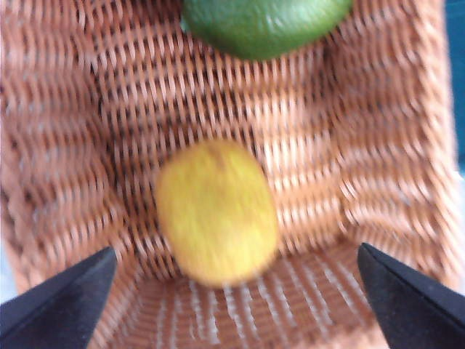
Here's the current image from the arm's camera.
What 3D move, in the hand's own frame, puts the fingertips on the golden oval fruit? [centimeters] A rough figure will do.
That's 1 cm left, 0 cm up and 3 cm forward.

